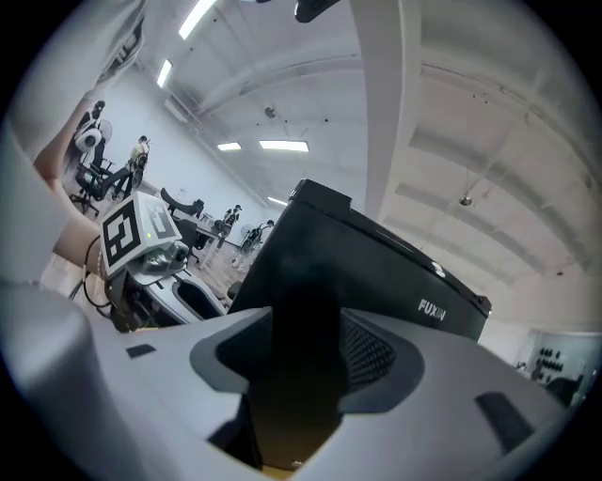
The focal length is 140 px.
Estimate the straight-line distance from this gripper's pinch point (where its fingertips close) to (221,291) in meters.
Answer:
2.759

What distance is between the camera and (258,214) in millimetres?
6415

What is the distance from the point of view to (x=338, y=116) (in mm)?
2137

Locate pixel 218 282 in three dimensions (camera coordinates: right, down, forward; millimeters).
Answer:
(-1716, 826, 2569)

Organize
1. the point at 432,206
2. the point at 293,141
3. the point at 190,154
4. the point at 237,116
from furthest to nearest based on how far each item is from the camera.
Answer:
the point at 190,154 → the point at 237,116 → the point at 432,206 → the point at 293,141

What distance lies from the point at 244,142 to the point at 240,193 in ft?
8.106

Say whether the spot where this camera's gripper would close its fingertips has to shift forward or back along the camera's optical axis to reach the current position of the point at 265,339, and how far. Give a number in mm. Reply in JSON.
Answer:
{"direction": "back", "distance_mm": 24}

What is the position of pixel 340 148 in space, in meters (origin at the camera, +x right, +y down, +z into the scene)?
(0.866, -2.156, 2.905)

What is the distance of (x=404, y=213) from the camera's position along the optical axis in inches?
139.10

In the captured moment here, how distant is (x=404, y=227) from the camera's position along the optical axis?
400.3cm

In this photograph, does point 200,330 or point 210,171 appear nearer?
point 200,330

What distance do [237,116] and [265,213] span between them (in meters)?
4.125

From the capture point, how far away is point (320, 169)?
3962 mm

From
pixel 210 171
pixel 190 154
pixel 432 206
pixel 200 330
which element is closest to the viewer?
pixel 200 330

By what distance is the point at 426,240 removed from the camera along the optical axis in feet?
12.354

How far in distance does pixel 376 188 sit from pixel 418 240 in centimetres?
399.6

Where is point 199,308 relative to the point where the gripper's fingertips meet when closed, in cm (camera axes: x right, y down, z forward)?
(-13.7, 4.0, 5.4)

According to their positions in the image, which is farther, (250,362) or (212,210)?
(212,210)

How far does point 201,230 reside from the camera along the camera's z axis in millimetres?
2450

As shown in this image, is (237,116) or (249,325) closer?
(249,325)

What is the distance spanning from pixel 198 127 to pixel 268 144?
3.353m

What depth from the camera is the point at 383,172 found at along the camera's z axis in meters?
1.122

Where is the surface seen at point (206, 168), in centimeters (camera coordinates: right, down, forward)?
(-388.5, -292.3, 467.2)

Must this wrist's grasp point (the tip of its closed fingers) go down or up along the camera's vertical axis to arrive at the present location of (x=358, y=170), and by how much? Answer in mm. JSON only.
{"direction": "up", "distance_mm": 1860}

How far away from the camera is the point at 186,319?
4.05 inches

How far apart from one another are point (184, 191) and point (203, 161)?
140.1cm

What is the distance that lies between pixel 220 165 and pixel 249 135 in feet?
7.283
